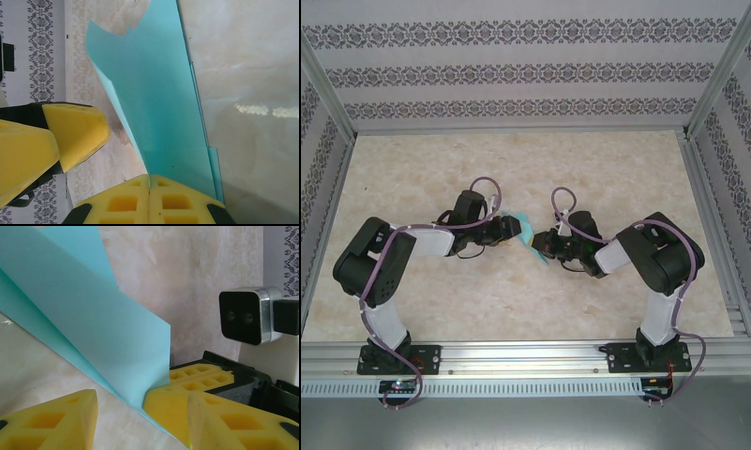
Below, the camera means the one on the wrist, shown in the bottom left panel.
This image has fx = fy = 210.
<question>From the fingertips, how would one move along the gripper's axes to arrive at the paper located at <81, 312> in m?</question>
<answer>0.032 m to the left, 0.030 m up, 0.030 m forward</answer>
